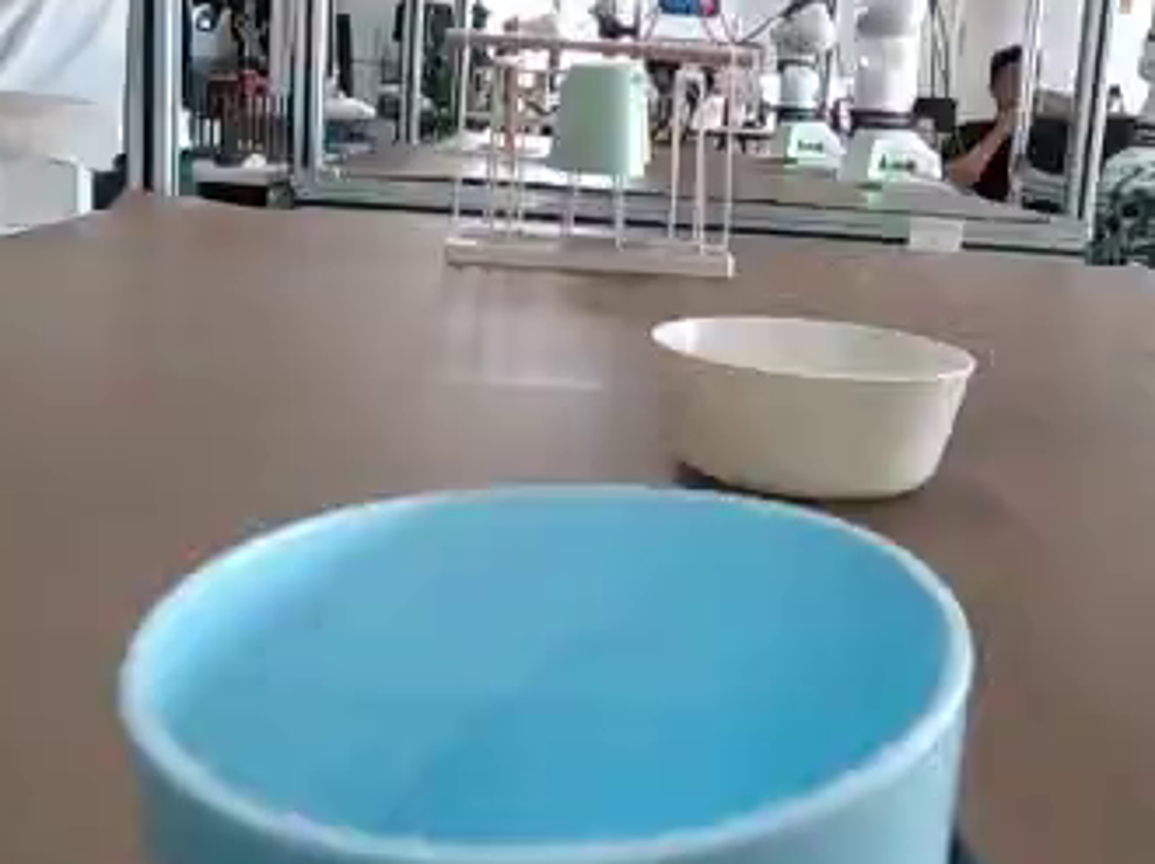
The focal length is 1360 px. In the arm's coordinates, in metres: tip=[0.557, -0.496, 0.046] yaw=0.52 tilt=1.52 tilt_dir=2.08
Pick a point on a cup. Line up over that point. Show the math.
Cup: pixel (554, 806)
Where the gripper would land: (592, 809)
Gap right in the picture ≈ -0.004 m
Gap up in the picture ≈ -0.007 m
Picture right, in the arm's axes = (cos(yaw), sin(yaw)) = (cos(0.52), sin(0.52)) = (0.868, 0.497)
Picture up, in the arm's axes = (-sin(yaw), cos(yaw)) = (-0.497, 0.868)
Move = gap right * picture right + gap up * picture up = -0.004 * (0.868, 0.497) + (-0.007) * (-0.497, 0.868) = (0.000, -0.008) m
Goal = tip + move = (0.557, -0.496) + (0.000, -0.008) = (0.557, -0.504) m
Length of the move = sqrt(0.000^2 + (-0.008)^2) = 0.008 m
Lined up before the move (within 0.02 m)? 0.008 < 0.02, so yes
